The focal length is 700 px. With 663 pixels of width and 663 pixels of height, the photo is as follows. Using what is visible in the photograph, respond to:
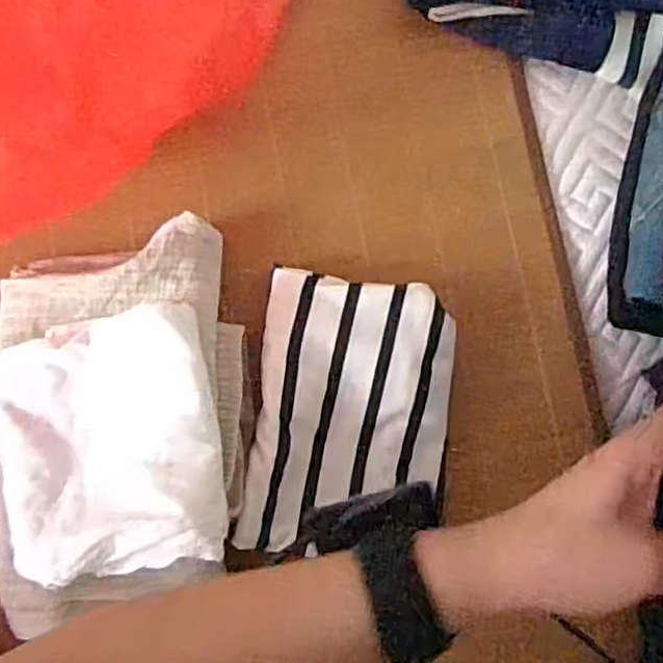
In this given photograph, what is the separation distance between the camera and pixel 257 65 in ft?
1.834

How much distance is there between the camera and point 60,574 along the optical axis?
0.488m

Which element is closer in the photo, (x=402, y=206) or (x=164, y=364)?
(x=164, y=364)

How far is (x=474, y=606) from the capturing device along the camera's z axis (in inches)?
11.95

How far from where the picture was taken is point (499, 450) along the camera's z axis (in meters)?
0.558

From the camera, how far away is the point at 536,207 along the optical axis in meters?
0.579

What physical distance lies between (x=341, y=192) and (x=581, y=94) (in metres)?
0.231

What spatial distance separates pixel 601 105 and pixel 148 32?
1.240ft

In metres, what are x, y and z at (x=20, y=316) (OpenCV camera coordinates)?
(-0.236, -0.013, 0.554)

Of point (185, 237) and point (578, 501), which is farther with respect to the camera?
point (185, 237)

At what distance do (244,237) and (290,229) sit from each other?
39 millimetres

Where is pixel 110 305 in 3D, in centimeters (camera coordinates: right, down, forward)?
(-16.5, -2.2, 54.2)

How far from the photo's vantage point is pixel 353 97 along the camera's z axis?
1.937 feet

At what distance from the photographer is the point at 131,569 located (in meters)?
0.486

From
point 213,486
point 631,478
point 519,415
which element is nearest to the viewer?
point 631,478

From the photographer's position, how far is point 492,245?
0.582 metres

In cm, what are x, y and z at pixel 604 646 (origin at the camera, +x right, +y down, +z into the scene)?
(21.1, 24.2, 53.5)

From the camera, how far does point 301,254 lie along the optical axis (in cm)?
58.4

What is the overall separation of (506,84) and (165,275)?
1.077ft

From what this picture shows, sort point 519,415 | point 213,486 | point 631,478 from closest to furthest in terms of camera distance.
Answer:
1. point 631,478
2. point 213,486
3. point 519,415

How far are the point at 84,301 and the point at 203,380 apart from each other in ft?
0.371

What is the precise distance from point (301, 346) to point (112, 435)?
14.8 centimetres
